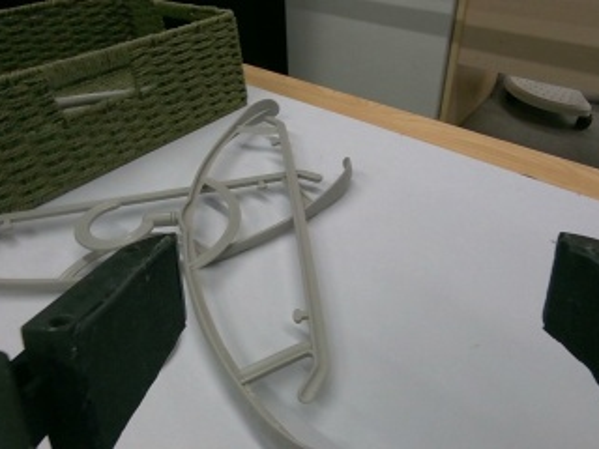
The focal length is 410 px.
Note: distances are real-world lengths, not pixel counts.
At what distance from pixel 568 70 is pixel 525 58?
0.131 m

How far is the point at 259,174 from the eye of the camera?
0.437 meters

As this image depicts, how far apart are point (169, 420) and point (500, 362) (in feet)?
0.691

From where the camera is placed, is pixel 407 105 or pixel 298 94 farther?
pixel 407 105

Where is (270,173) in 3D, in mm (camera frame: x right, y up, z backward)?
(-30, 55, -437)

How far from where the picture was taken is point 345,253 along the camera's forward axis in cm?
34.1

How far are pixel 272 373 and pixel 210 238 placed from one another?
0.145 meters

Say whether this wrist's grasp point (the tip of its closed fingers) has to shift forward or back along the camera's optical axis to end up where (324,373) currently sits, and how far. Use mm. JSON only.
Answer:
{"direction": "forward", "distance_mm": 138}

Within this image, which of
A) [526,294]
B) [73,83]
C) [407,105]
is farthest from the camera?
[407,105]

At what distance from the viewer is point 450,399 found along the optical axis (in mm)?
242

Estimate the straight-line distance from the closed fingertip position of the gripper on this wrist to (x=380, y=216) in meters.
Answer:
0.268

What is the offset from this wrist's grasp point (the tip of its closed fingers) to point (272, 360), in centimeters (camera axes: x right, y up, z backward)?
(-3.3, -7.9, -14.7)

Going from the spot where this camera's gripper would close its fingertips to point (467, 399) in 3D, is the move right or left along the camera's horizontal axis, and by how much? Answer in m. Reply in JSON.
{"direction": "right", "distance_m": 0.086}

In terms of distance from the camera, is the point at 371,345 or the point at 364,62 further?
the point at 364,62

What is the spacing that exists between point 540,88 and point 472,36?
54.0 cm

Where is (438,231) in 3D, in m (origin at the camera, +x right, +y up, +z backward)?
(0.124, -0.006, -0.353)

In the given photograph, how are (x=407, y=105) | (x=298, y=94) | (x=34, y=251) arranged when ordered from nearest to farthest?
(x=34, y=251)
(x=298, y=94)
(x=407, y=105)

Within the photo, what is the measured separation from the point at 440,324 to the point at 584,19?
48.98 inches

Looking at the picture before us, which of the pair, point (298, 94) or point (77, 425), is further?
point (298, 94)

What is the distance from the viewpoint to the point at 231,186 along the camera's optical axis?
0.404m

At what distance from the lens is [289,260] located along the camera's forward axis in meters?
0.339

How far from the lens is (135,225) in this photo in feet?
1.272

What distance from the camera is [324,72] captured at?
5.566 ft

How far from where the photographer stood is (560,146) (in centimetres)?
148.5

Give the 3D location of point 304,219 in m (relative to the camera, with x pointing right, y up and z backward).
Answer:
(0.005, 0.004, -0.348)

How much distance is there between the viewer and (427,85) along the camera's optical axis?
147.2 centimetres

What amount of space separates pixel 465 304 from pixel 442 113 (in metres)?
1.363
